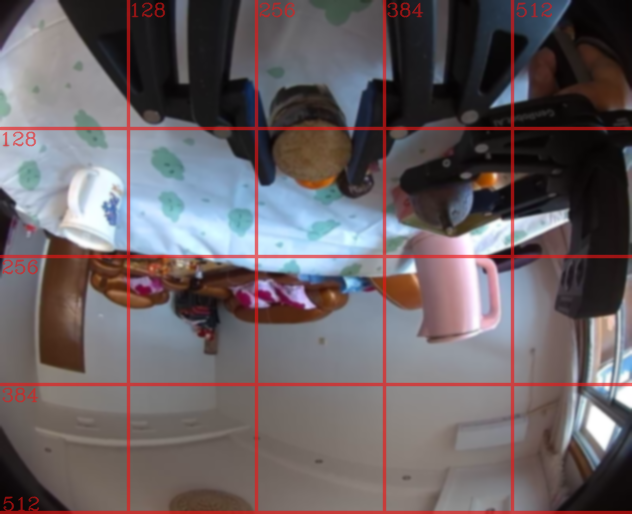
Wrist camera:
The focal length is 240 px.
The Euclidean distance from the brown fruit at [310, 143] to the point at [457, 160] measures 83 mm.
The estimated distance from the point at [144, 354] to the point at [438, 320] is 4389 mm.
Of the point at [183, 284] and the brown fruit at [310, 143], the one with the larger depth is the point at [183, 284].
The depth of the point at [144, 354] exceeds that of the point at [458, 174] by 2907 mm.
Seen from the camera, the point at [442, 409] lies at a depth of 1834 mm.
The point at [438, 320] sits 406 mm from the camera.
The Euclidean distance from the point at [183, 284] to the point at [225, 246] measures 3230 mm.
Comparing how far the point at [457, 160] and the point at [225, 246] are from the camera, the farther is the point at [225, 246].
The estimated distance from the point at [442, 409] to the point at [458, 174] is 2807 mm.
